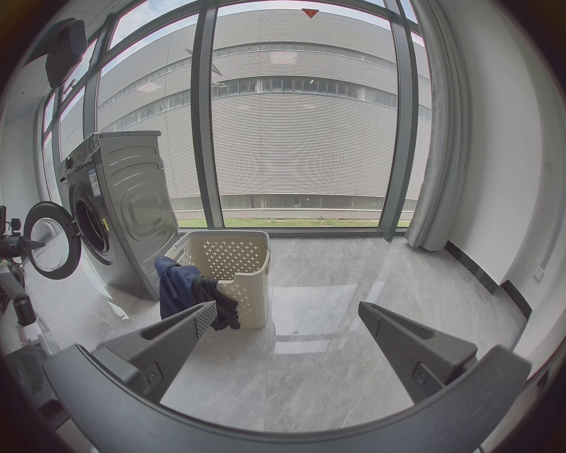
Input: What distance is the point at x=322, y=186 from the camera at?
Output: 45.4 in
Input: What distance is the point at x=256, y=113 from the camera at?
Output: 35.5 in
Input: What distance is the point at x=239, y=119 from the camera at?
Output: 36.0 in
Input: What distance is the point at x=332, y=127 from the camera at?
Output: 37.4 in
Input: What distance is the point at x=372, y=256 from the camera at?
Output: 40.1 in
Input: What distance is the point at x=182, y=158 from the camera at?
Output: 39.6 in
